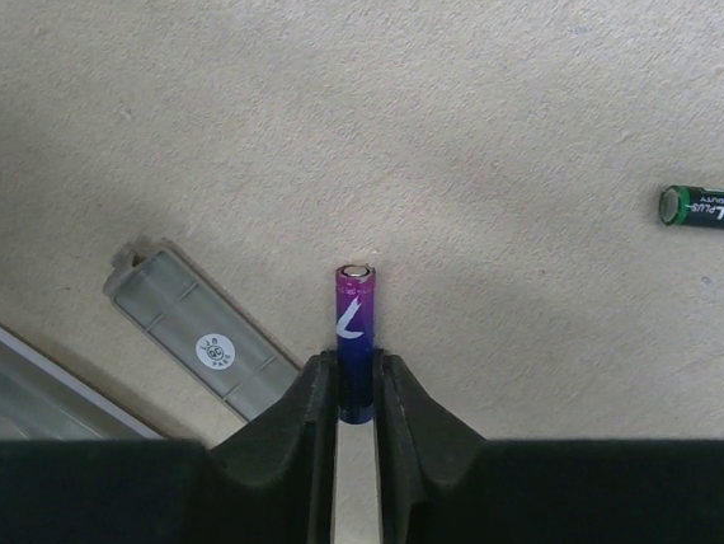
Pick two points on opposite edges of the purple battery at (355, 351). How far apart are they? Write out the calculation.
Physical size ≈ 4.4 cm
Edge pixels: (355, 265), (355, 423)
Size in the image = 423 - 265 = 158 px
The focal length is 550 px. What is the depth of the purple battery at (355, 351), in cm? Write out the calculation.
Depth = focal length * physical size / size in the image = 550 * 4.4 / 158 = 15.3 cm
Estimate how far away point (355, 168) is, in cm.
13.7
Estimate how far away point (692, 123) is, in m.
0.13
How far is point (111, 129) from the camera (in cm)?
13.6
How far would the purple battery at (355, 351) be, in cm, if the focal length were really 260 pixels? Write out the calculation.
Depth = focal length * physical size / size in the image = 260 * 4.4 / 158 = 7.2 cm
